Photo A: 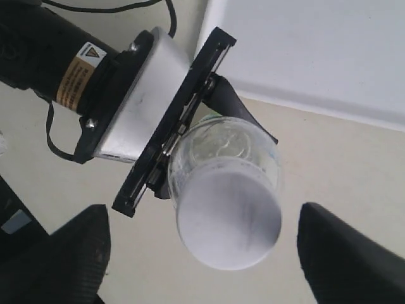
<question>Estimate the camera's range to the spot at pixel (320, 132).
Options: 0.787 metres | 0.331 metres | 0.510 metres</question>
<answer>0.331 metres</answer>
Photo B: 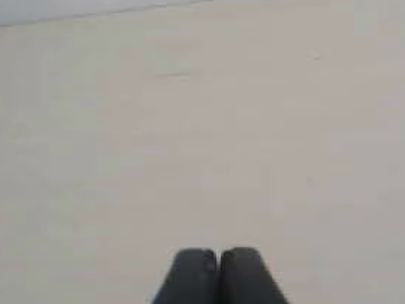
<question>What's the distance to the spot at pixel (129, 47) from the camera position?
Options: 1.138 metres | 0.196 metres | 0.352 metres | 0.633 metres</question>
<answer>0.633 metres</answer>
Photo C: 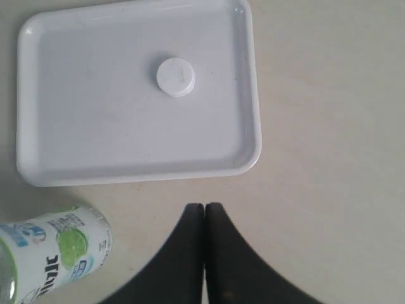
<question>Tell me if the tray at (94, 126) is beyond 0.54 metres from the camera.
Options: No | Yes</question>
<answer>No</answer>
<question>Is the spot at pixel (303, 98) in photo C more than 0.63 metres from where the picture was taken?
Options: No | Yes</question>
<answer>No</answer>
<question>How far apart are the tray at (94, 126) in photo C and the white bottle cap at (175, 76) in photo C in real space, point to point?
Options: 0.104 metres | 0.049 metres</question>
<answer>0.104 metres</answer>
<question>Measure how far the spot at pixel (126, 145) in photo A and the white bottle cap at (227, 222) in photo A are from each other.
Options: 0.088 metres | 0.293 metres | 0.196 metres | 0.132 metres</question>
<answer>0.088 metres</answer>
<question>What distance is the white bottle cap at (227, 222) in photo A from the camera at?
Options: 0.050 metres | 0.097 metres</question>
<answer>0.097 metres</answer>
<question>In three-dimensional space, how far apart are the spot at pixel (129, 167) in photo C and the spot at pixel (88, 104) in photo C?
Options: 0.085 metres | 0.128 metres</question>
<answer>0.085 metres</answer>
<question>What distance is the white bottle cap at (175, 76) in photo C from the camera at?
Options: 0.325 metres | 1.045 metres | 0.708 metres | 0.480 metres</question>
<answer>0.325 metres</answer>
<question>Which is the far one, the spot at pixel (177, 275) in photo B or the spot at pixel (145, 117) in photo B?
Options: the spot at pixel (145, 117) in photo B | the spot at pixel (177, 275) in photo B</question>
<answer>the spot at pixel (145, 117) in photo B</answer>
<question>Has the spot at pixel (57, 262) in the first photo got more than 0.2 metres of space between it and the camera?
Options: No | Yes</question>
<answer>No</answer>
